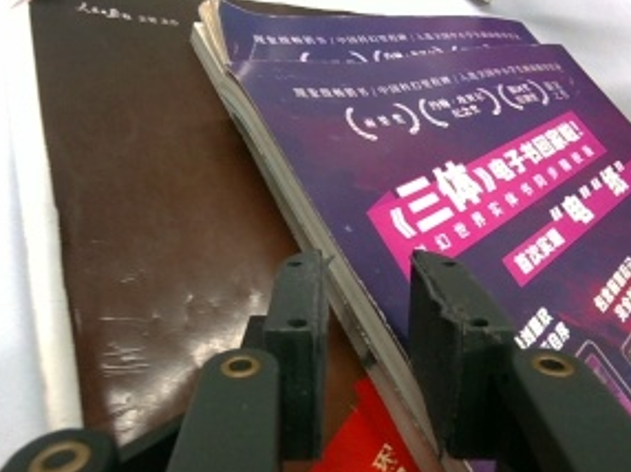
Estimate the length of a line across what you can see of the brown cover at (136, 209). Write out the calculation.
Physical span ≈ 5.7 cm
Opposite edges: (60, 220), (268, 192)
Span in the image = √((268 - 60)² + (220 - 192)²) = 210 px
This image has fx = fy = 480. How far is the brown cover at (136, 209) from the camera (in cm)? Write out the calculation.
Depth = focal length · physical span / span in the image = 480 · 5.7 / 210 = 13.0 cm
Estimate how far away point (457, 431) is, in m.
0.077
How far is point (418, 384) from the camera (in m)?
0.091
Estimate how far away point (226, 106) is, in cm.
16.0
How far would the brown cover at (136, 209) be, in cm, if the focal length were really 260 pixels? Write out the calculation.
Depth = focal length · physical span / span in the image = 260 · 5.7 / 210 = 7.1 cm
